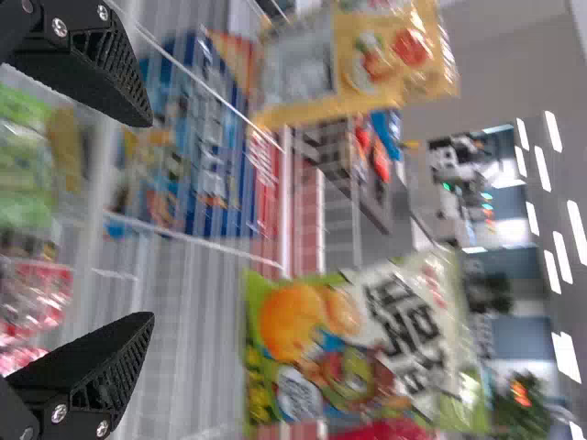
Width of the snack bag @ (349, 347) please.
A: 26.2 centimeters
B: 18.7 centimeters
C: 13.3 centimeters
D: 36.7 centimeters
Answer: C
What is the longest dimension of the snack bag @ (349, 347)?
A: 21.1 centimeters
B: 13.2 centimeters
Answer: A
